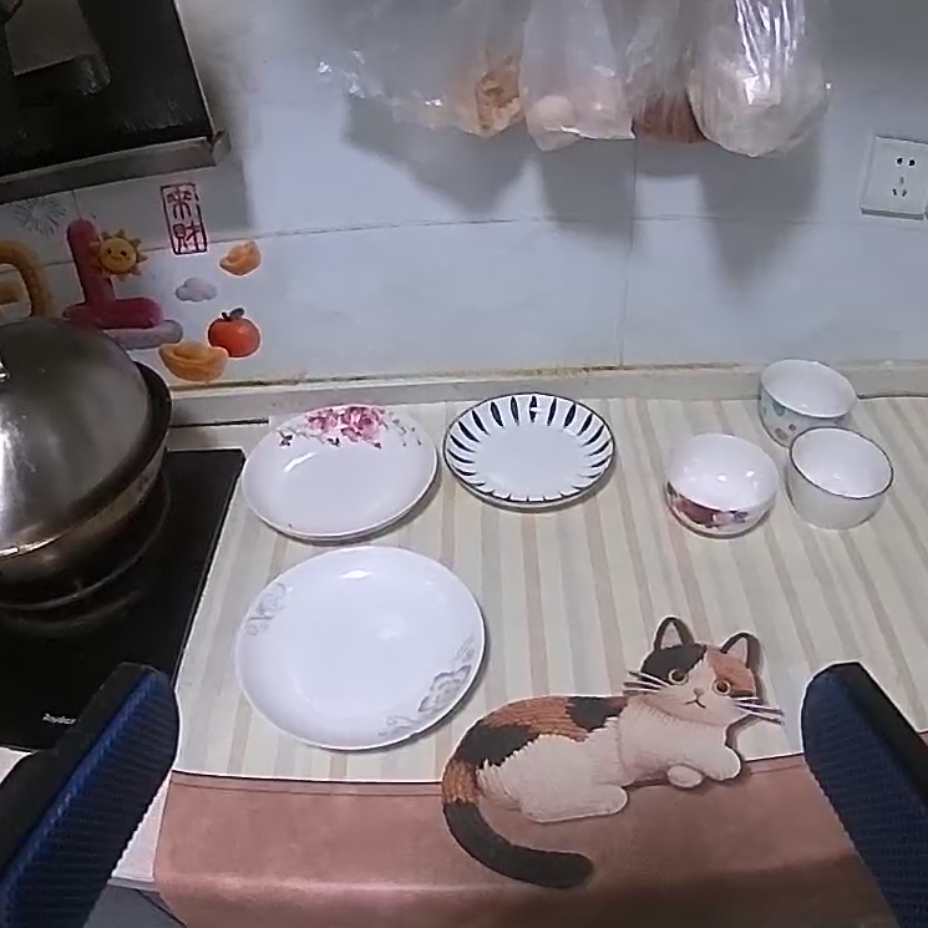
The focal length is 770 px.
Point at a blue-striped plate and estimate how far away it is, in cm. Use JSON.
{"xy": [535, 451], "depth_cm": 84.5}
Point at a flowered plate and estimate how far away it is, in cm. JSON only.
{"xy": [339, 470], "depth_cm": 83.1}
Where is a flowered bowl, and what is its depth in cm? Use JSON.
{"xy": [721, 482], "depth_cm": 74.8}
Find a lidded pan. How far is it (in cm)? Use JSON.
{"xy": [28, 461], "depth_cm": 55.1}
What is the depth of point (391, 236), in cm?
78.4
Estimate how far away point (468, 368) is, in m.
0.891
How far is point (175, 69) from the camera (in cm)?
55.7
